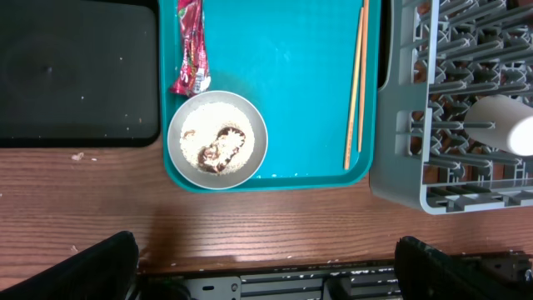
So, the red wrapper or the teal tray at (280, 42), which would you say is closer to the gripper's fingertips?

the red wrapper

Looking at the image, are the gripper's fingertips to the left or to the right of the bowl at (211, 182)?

right

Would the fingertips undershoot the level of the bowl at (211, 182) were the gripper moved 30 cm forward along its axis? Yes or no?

no

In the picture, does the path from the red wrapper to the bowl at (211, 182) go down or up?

down

